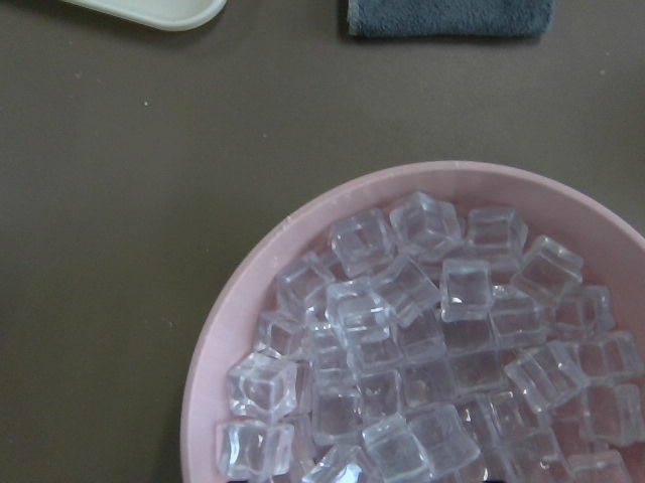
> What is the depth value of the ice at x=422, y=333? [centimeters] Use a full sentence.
The estimated depth of the ice at x=422, y=333 from the camera is 21.4 cm.
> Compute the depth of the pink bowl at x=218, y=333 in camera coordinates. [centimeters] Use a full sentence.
From the lens, the pink bowl at x=218, y=333 is about 17.5 cm away.
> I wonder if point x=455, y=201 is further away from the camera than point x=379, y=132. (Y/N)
N
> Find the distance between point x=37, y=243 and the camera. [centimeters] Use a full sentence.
The z-distance from the camera to point x=37, y=243 is 27.4 cm.
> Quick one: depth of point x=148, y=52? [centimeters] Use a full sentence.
The distance from the camera to point x=148, y=52 is 28.6 cm.
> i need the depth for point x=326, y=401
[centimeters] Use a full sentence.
In camera coordinates, point x=326, y=401 has a depth of 20.8 cm.
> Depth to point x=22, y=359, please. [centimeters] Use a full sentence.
Relative to the camera, point x=22, y=359 sits at a depth of 26.7 cm.
